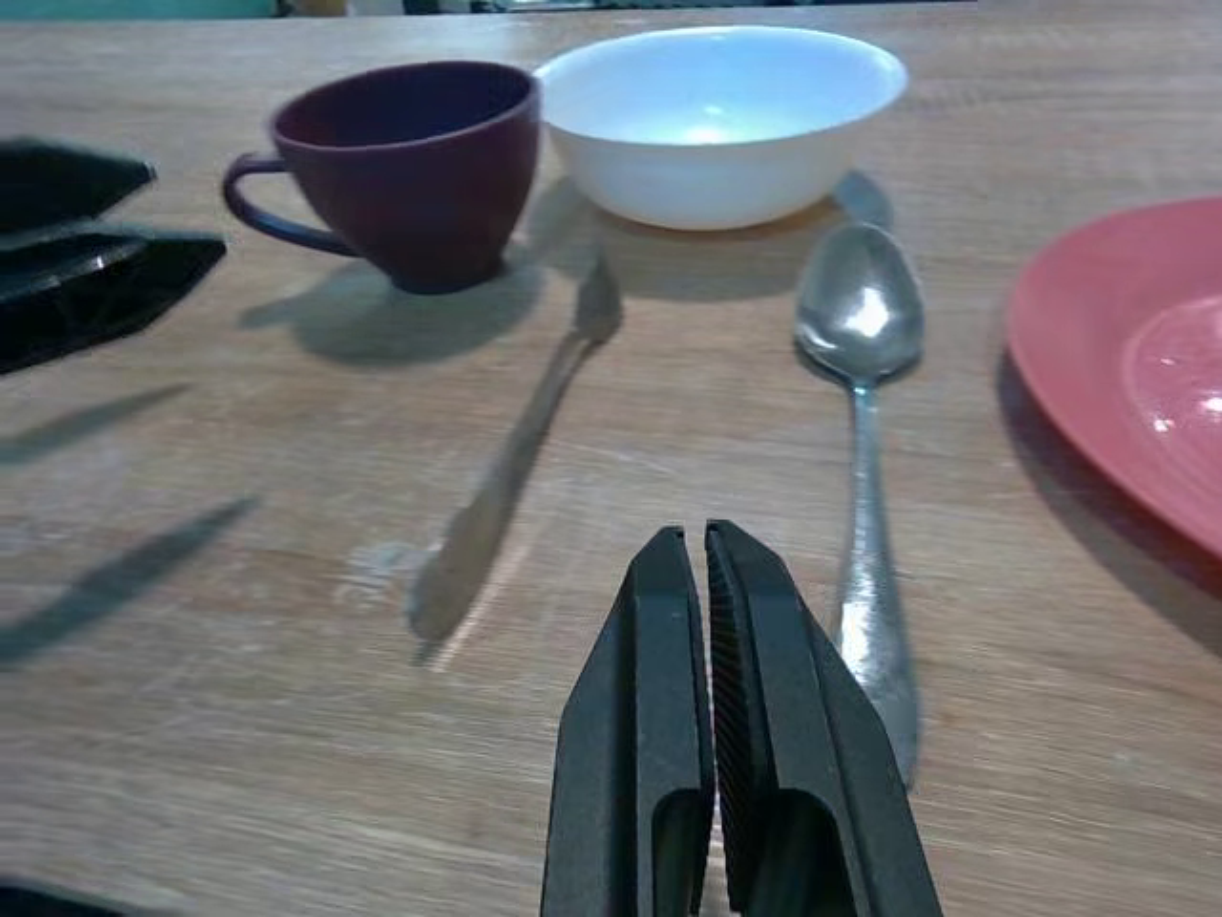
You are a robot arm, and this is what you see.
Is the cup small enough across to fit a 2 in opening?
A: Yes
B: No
B: No
